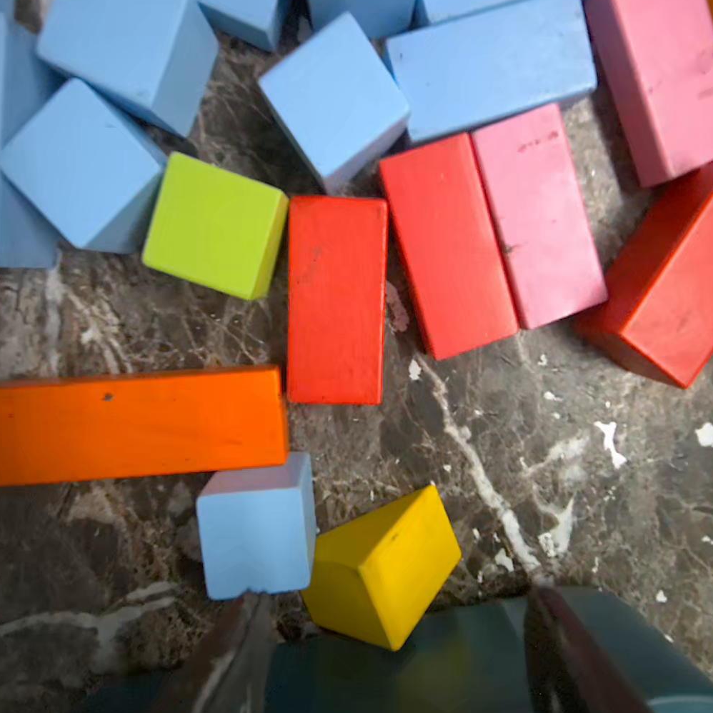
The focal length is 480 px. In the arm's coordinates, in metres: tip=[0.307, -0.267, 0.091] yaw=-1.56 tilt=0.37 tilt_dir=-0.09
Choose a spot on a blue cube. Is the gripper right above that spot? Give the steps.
Blue cube: pixel (338, 104)
Where the gripper would land: (382, 467)
Offset right in the image ≈ -0.012 m
Offset up in the image ≈ 0.105 m
Image right, in the arm's axes = (cos(yaw), sin(yaw)) = (cos(-1.56), sin(-1.56)) = (0.011, -1.000)
Image up, in the arm's axes = (-sin(yaw), cos(yaw)) = (1.000, 0.011)
Move = offset right × image right + offset up × image up = -0.012 × (0.011, -1.000) + 0.105 × (1.000, 0.011) = (0.105, 0.013) m
Goal = tip + move = (0.307, -0.267) + (0.105, 0.013) = (0.412, -0.254) m
Length of the move = √(0.105² + 0.013²) = 0.106 m
Lined up (within 0.02 m)? 0.106 ≥ 0.02, so no
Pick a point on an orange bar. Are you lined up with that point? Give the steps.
Orange bar: pixel (171, 423)
Where the gripper would land: (382, 467)
Offset right in the image ≈ -0.066 m
Offset up in the image ≈ 0.021 m
Image right, in the arm's axes = (cos(yaw), sin(yaw)) = (cos(-1.56), sin(-1.56)) = (0.011, -1.000)
Image up, in the arm's axes = (-sin(yaw), cos(yaw)) = (1.000, 0.011)
Move = offset right × image right + offset up × image up = -0.066 × (0.011, -1.000) + 0.021 × (1.000, 0.011) = (0.020, 0.066) m
Goal = tip + move = (0.307, -0.267) + (0.020, 0.066) = (0.327, -0.201) m
Length of the move = √(0.020² + 0.066²) = 0.069 m
Lined up (within 0.02 m)? 0.069 ≥ 0.02, so no
